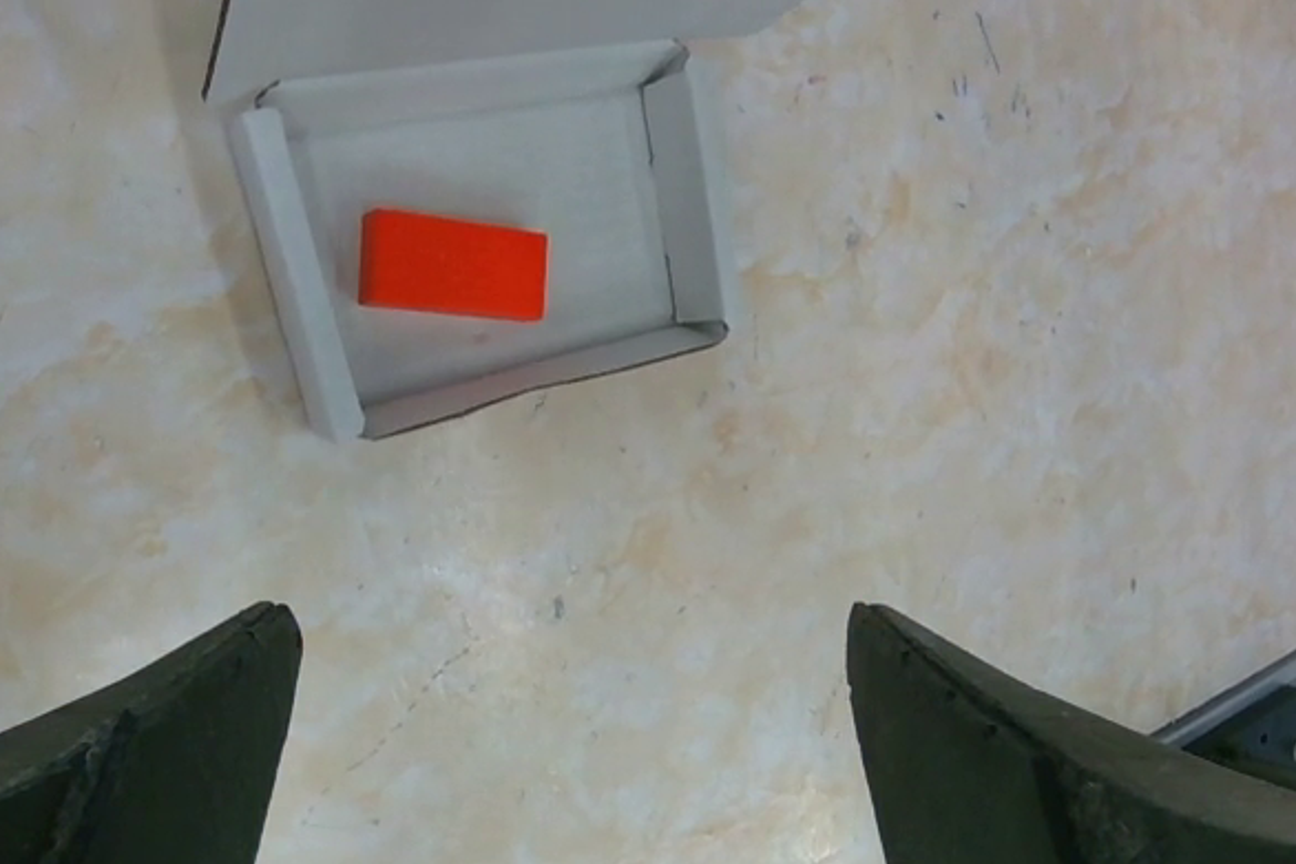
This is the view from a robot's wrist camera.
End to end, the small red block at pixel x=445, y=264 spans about 5 cm.
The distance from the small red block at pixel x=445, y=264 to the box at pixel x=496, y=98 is 5 cm.
